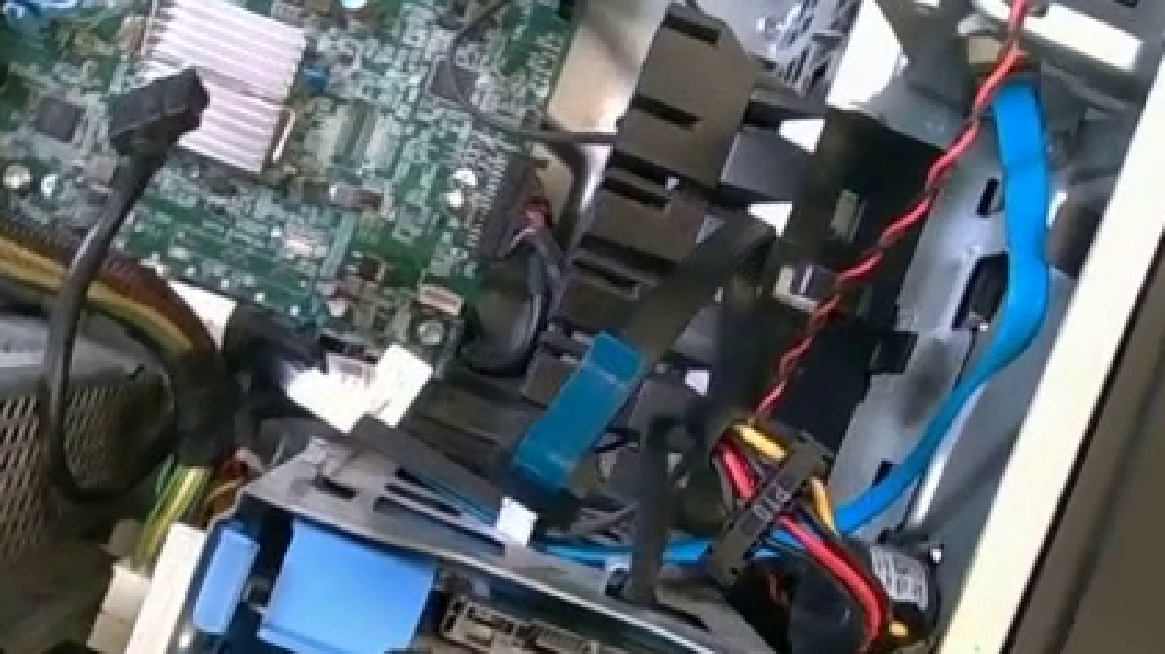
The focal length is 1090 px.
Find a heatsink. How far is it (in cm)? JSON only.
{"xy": [244, 56], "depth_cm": 31.7}
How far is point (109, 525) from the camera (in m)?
0.320
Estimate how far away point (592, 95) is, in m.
0.339
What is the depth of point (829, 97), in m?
0.252
